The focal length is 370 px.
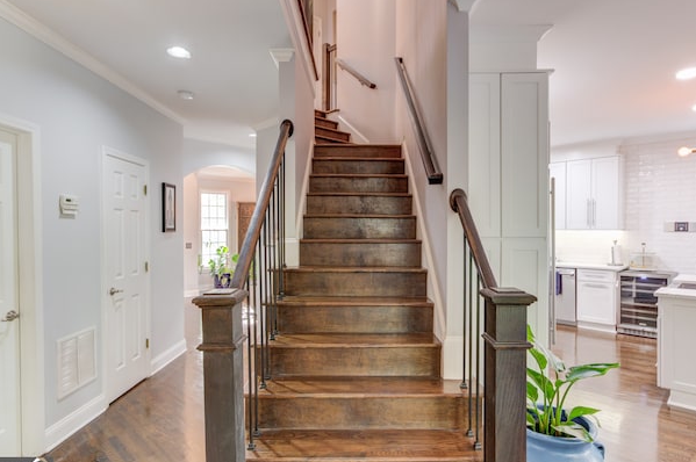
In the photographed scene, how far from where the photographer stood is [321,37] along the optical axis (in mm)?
5511

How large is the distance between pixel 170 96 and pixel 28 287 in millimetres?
2130

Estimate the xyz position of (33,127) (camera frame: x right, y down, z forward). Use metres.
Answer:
(-1.96, -0.65, 2.34)

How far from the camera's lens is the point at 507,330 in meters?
1.40

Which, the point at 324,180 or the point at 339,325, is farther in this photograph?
the point at 324,180

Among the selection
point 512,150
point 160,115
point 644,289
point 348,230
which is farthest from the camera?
point 644,289

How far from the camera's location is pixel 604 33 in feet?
8.37

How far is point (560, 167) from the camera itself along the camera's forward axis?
5.99 metres

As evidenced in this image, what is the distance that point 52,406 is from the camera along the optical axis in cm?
249

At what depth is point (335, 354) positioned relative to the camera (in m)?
2.19

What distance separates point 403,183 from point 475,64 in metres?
1.23

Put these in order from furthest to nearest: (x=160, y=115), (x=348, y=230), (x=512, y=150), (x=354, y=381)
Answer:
(x=160, y=115)
(x=348, y=230)
(x=512, y=150)
(x=354, y=381)

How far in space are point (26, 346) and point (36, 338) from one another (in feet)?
0.23

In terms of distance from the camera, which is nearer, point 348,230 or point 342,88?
point 348,230

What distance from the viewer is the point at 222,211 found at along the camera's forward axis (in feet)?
28.7

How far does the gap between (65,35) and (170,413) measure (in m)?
2.78

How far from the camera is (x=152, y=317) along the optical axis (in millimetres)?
3754

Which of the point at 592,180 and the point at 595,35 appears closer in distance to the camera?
the point at 595,35

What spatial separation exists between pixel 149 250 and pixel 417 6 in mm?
3313

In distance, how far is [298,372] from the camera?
2.19m

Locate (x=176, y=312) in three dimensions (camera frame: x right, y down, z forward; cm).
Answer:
(-196, 93, 425)

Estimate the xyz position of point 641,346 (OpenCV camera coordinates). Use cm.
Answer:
(366, 144, 459)

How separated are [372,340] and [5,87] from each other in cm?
259
